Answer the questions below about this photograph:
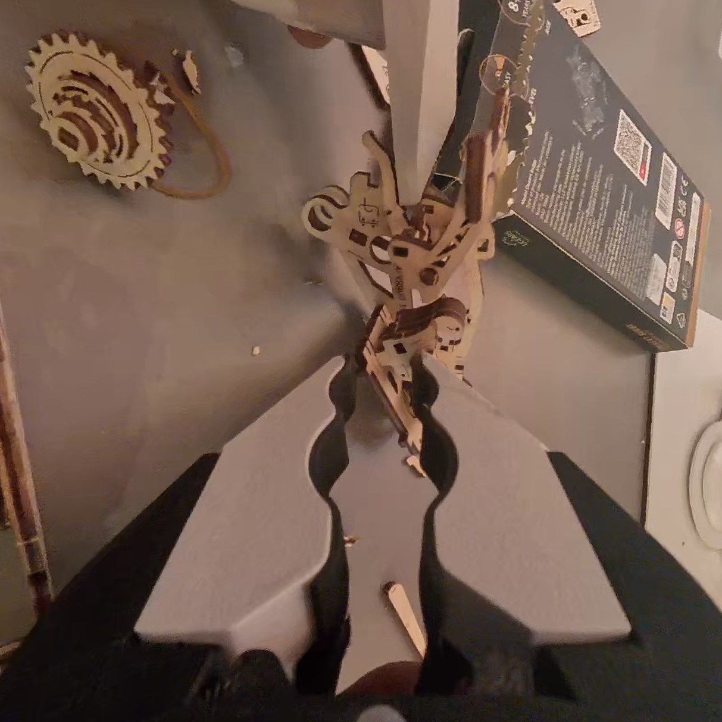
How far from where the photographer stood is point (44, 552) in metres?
0.125

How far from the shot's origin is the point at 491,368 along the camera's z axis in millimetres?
217

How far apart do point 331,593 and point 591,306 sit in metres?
0.224

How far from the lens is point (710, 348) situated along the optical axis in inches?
12.48

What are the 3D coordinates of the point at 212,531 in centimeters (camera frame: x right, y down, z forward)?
(-2.3, 2.8, 7.6)

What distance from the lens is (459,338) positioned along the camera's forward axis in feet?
0.489

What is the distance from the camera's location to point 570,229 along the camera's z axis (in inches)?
8.25

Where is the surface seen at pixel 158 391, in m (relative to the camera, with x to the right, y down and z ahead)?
(-0.060, 0.011, 0.145)

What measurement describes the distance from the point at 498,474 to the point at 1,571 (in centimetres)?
12.6

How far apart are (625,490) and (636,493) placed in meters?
0.011

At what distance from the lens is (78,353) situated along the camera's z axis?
0.137m

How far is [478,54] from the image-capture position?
0.193m

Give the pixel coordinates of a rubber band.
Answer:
[216, 146]

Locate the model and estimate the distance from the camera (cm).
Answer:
(408, 266), 14.0 cm

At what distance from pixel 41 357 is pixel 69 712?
103mm

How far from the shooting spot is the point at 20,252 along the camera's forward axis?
133 mm
